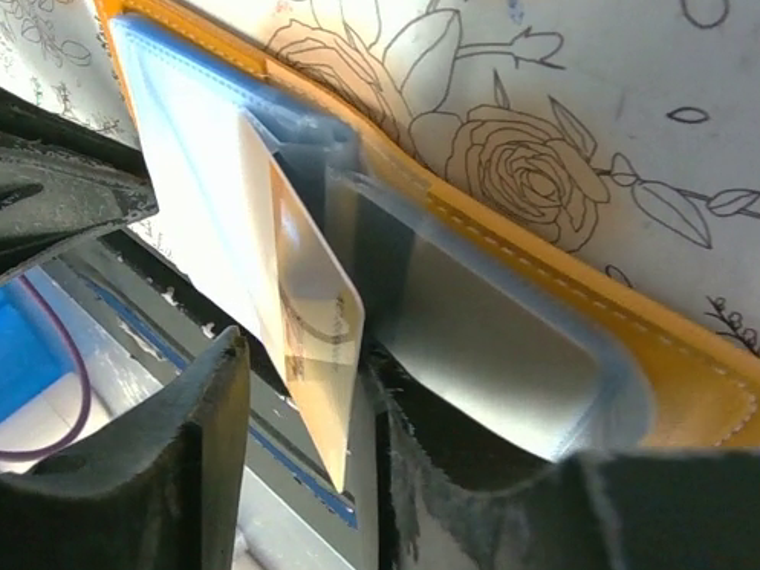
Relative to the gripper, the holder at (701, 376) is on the right.
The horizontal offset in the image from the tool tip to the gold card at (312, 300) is 0.4 cm to the right.
